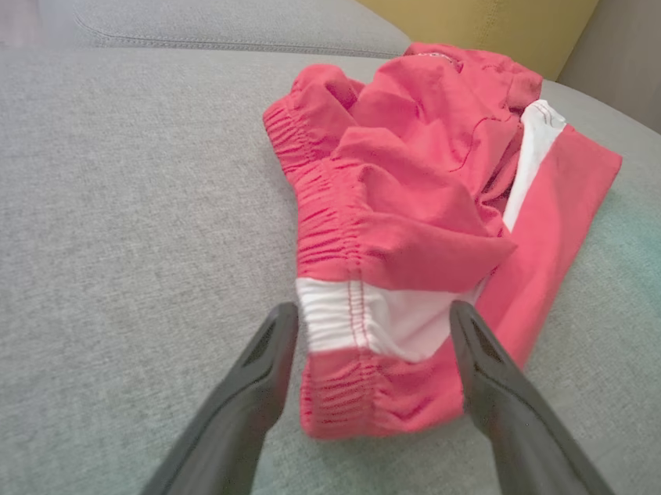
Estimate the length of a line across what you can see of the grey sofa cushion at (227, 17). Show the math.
Actual span: about 53.3 cm
Opposite edges: (41, 11), (390, 24)
Span in pixels = sqrt((390 - 41)^2 + (24 - 11)^2) = 349 px
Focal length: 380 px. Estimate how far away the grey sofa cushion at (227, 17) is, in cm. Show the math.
Depth = focal length * actual span / span in pixels = 380 * 53.3 / 349 = 58.0 cm
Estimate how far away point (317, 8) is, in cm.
60.1
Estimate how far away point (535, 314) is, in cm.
16.8
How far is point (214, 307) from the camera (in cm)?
14.7
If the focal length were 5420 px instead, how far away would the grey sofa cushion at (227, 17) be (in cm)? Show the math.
Depth = focal length * actual span / span in pixels = 5420 * 53.3 / 349 = 827.8 cm
